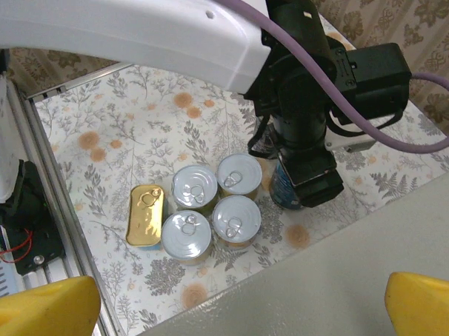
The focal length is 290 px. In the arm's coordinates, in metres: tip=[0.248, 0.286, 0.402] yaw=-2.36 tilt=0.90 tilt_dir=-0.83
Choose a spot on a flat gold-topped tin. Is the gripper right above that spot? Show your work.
Flat gold-topped tin: pixel (145, 214)
Going straight down, the gripper lands at: (238, 296)
Gap right in the picture ≈ -0.131 m
Gap up in the picture ≈ 0.140 m
Picture right, in the arm's axes = (cos(yaw), sin(yaw)) = (cos(-2.36), sin(-2.36)) = (-0.710, -0.704)
Picture up, in the arm's axes = (-sin(yaw), cos(yaw)) = (0.704, -0.710)
Move = gap right · picture right + gap up · picture up = -0.131 · (-0.710, -0.704) + 0.140 · (0.704, -0.710) = (0.192, -0.007) m
Target = tip + move = (0.248, 0.286) + (0.192, -0.007) = (0.440, 0.279) m
Distance to move = √(0.192² + (-0.007)²) = 0.192 m
Lined up (within 0.02 m)? 0.192 ≥ 0.02, so no
